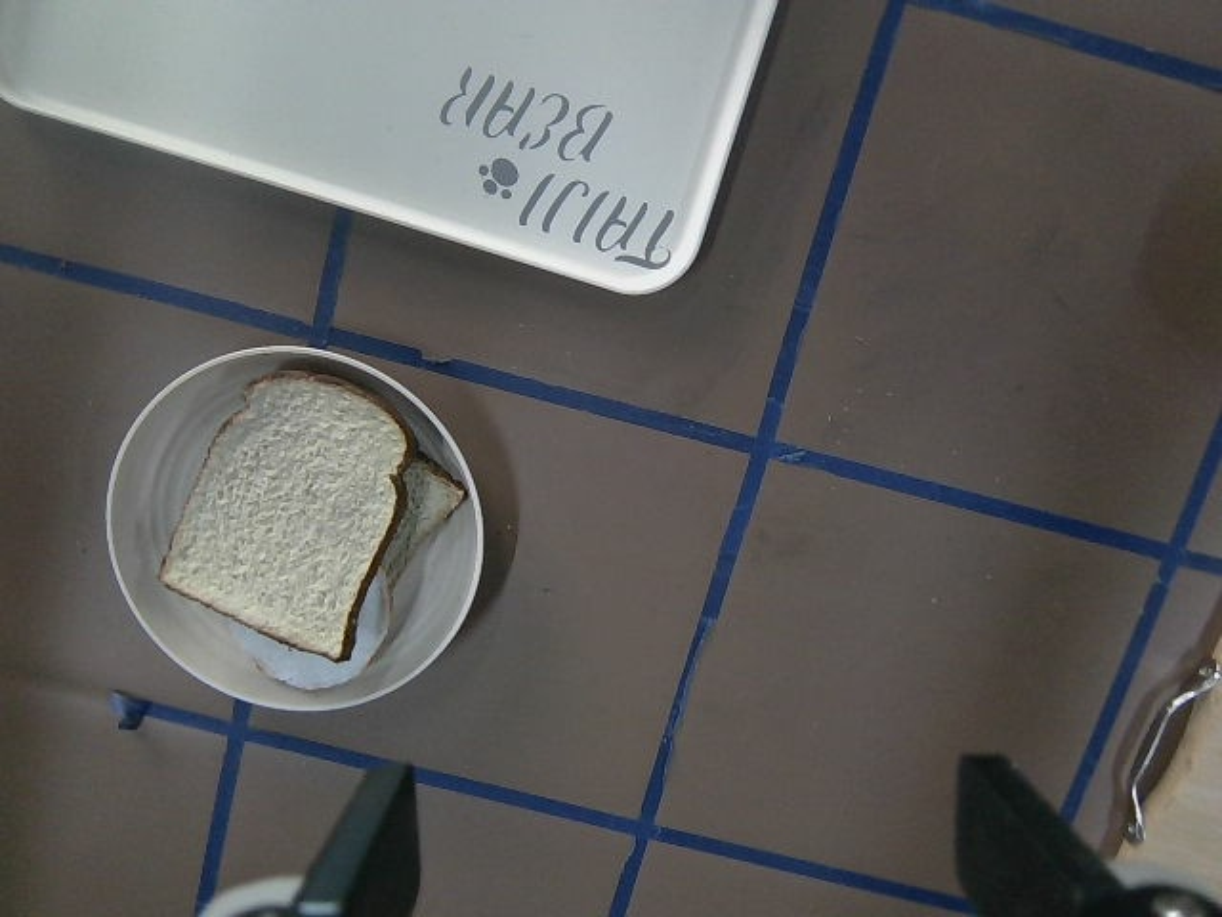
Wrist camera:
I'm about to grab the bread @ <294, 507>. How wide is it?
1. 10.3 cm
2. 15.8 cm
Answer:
1
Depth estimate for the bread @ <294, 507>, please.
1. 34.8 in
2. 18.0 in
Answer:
2
